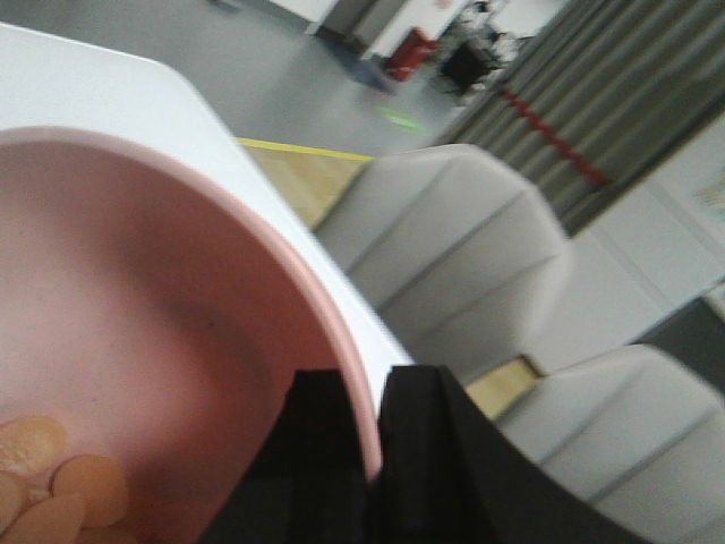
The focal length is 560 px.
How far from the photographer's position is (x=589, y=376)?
0.95 meters

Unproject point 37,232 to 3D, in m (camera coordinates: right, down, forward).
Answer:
(-0.077, -0.006, 0.135)

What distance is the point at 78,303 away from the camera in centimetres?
15.1

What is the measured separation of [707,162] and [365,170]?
2.08 m

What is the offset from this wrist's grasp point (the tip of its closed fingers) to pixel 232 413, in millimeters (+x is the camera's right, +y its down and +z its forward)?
(-38, 10, 36)

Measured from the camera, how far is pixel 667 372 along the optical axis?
99.3 centimetres

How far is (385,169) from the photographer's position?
1.08 metres

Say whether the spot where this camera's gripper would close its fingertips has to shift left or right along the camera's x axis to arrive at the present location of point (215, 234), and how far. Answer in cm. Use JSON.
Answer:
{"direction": "left", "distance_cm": 3.6}

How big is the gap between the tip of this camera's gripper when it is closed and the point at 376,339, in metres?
0.53

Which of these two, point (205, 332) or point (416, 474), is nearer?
point (416, 474)

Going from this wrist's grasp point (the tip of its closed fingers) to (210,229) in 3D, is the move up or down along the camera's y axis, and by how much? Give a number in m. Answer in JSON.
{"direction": "up", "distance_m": 0.039}

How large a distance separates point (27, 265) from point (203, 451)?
0.218ft

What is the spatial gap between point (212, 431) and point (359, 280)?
1040mm

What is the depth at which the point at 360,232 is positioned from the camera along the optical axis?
114.6 cm

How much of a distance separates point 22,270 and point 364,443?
0.336ft

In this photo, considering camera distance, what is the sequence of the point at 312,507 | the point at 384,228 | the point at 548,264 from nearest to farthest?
the point at 312,507
the point at 548,264
the point at 384,228

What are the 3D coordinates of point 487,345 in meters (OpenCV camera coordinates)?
(0.233, 0.156, 1.015)

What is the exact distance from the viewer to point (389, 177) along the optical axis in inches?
42.85

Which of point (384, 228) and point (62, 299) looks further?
point (384, 228)

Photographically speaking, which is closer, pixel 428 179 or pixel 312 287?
pixel 312 287

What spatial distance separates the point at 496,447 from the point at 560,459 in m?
1.04

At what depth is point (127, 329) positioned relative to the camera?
155 millimetres

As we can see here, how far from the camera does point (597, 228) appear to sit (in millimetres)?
2727

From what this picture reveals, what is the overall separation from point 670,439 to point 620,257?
1840 millimetres

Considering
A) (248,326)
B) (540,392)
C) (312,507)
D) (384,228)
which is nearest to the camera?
(312,507)

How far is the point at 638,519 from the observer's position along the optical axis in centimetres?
96.7

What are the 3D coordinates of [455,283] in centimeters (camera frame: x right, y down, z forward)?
(19.3, 5.0, 111.7)
